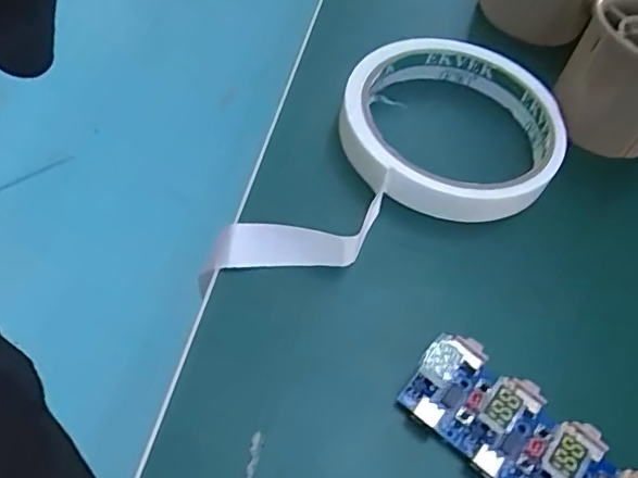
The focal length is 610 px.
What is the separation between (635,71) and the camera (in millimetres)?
249

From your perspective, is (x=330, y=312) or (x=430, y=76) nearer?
(x=330, y=312)

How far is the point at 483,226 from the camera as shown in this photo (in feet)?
0.804

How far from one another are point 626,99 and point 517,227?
7.1 cm

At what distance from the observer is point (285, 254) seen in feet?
0.710

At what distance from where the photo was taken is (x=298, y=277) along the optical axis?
0.724 feet

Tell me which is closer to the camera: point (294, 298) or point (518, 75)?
point (294, 298)

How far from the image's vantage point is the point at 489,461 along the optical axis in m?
0.182

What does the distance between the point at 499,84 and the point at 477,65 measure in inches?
0.51

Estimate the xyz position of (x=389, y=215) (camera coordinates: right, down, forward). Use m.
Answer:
(0.028, -0.009, 0.241)

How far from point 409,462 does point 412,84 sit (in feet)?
0.576

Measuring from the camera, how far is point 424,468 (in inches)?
7.45

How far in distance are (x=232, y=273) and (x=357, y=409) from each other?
6.2 cm

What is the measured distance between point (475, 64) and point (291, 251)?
132 mm

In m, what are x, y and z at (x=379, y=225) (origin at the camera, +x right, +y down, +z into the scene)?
(0.024, -0.005, 0.239)

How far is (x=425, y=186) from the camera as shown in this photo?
22.9 centimetres

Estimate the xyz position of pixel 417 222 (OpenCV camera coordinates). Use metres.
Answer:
(0.039, -0.007, 0.240)

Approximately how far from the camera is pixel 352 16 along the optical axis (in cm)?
67.5

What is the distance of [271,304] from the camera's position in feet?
0.705

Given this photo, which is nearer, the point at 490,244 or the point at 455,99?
the point at 490,244

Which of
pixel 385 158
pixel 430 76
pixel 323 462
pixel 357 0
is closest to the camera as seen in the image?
pixel 323 462

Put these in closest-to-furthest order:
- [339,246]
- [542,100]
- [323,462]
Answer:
[323,462] → [339,246] → [542,100]

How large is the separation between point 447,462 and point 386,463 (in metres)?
0.019
